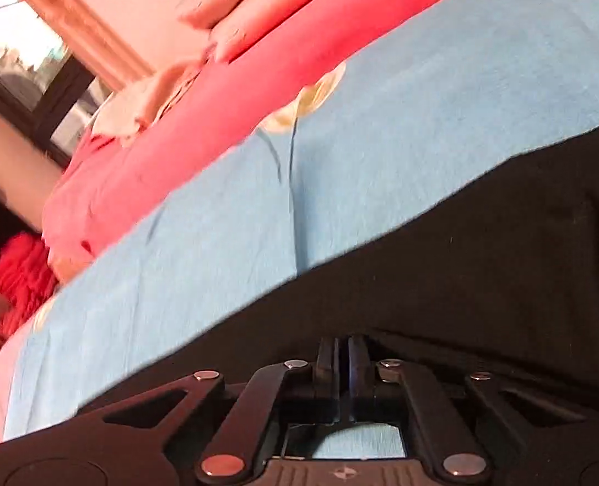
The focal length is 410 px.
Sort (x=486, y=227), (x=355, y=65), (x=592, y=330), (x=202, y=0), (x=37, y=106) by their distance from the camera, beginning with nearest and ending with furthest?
(x=592, y=330) < (x=486, y=227) < (x=355, y=65) < (x=202, y=0) < (x=37, y=106)

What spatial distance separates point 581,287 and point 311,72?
0.769 m

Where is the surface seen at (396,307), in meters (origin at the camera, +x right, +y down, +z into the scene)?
(0.037, 0.025, 0.156)

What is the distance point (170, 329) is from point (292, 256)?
0.141 m

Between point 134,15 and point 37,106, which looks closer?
point 134,15

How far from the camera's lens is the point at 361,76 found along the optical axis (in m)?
0.319

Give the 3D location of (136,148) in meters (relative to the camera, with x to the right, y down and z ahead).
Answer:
(-0.453, -0.257, 1.054)

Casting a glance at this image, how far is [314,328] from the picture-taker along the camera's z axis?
0.551 feet

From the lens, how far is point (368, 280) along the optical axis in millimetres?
173

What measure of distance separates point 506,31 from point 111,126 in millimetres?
1223

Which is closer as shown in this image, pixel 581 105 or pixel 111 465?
pixel 111 465

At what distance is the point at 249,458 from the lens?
0.059 meters

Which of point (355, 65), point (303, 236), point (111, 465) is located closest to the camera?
point (111, 465)

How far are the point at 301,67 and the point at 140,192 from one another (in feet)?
1.674

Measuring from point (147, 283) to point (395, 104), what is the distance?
0.294m

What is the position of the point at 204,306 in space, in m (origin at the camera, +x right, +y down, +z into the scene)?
(-0.072, 0.047, 0.301)

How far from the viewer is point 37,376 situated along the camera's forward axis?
0.501 metres

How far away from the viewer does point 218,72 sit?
0.936 meters

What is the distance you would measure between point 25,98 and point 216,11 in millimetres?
1655

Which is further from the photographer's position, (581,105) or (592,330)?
(581,105)

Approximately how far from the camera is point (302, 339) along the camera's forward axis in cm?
16.6

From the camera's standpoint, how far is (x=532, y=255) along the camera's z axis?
0.128 metres

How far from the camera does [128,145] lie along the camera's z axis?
3.767 ft
